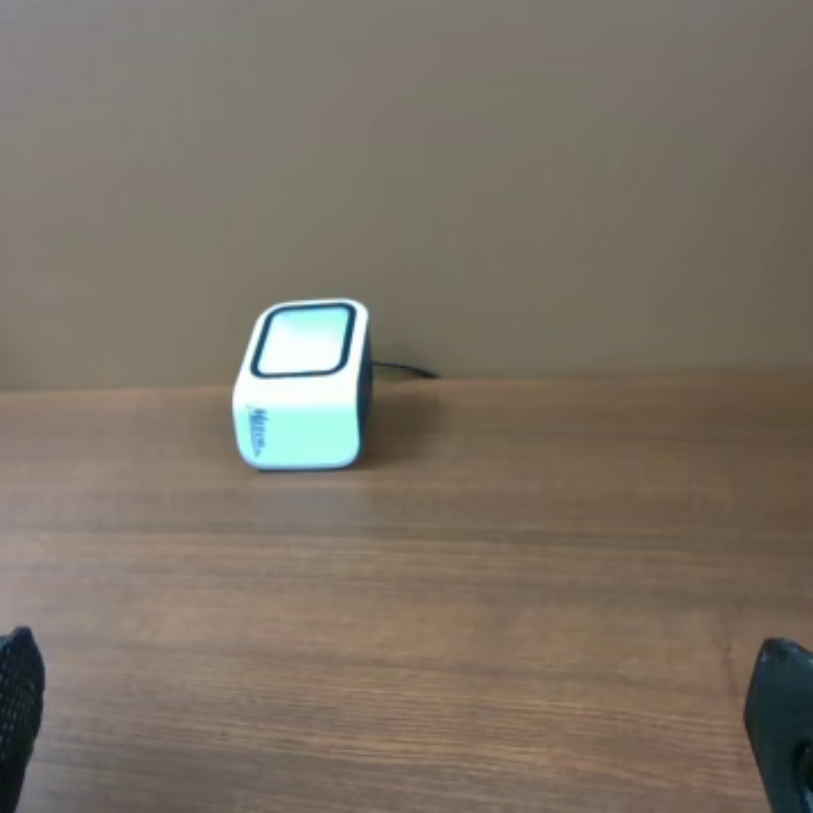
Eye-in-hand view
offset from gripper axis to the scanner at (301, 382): Left by 6.8 centimeters and down by 12.7 centimeters
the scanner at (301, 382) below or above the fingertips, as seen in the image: Above
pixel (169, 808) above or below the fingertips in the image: Below
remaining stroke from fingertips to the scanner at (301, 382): 39.7 centimeters
